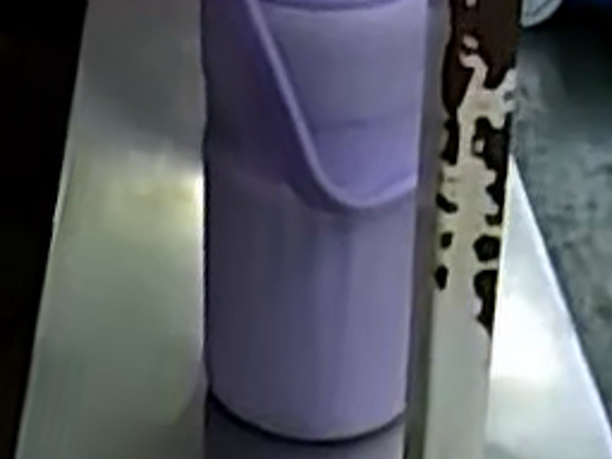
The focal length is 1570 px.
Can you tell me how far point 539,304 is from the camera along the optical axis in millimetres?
747

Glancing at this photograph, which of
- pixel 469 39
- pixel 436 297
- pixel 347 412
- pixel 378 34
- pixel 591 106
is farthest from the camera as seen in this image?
pixel 591 106

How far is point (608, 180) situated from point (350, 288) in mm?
333

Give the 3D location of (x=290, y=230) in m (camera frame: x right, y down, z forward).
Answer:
(-0.006, 0.000, 0.563)

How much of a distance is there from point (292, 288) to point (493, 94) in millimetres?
169

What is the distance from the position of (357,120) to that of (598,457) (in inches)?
7.40

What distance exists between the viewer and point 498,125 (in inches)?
17.57

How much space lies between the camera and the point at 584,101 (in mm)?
986

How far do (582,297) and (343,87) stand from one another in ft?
0.811

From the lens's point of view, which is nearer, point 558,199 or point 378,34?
point 378,34

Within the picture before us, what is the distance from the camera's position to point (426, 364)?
19.62 inches

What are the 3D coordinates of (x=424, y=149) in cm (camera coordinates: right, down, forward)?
(4.1, -2.8, 55.4)

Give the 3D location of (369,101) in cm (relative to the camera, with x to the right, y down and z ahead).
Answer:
(2.2, -4.5, 55.3)

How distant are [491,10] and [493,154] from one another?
4.3 cm

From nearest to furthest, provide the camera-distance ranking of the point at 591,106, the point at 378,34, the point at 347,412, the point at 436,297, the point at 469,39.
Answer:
the point at 469,39
the point at 436,297
the point at 378,34
the point at 347,412
the point at 591,106

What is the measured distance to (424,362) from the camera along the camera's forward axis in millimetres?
499

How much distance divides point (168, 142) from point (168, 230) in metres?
0.068

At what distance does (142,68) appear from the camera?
3.291 feet

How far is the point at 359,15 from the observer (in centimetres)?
54.1

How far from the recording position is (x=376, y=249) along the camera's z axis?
550 mm

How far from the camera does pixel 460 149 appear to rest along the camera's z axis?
44.5 cm

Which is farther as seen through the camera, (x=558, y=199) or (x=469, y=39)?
(x=558, y=199)

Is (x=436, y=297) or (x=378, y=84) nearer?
(x=436, y=297)
